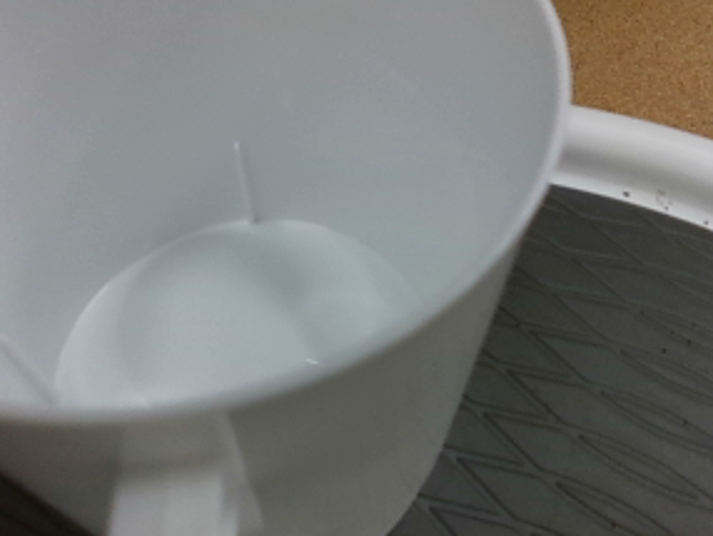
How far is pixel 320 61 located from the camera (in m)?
0.110

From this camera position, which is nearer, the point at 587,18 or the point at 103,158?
the point at 103,158

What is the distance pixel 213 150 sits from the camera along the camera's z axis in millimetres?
127

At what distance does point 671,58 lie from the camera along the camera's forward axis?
456 millimetres

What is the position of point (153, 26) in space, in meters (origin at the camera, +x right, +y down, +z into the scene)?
(-0.028, -0.033, 0.108)

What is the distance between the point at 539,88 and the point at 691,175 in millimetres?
97

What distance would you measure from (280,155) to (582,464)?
73 mm

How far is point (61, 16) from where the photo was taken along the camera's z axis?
0.100 meters

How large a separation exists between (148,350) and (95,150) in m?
0.034

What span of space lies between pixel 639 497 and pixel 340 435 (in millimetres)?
81

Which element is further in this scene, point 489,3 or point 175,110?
point 175,110

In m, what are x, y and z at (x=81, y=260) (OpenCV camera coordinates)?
(-0.045, -0.001, 0.126)

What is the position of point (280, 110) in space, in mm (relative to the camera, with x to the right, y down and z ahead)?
(-12, -25, 120)

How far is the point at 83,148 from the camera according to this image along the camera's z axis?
115 mm

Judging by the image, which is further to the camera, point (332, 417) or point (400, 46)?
point (400, 46)

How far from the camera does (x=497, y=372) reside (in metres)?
0.140

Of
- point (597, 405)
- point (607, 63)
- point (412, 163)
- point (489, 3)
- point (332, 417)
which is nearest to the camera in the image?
point (332, 417)

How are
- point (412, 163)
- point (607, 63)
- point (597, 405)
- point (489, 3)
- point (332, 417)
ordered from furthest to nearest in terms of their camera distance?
point (607, 63) → point (597, 405) → point (412, 163) → point (489, 3) → point (332, 417)

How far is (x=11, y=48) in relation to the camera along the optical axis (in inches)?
3.85

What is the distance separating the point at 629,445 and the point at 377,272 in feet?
0.173

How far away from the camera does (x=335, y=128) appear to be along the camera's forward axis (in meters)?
0.119

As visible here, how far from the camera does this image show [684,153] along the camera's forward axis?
157 mm

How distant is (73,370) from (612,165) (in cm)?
11.3
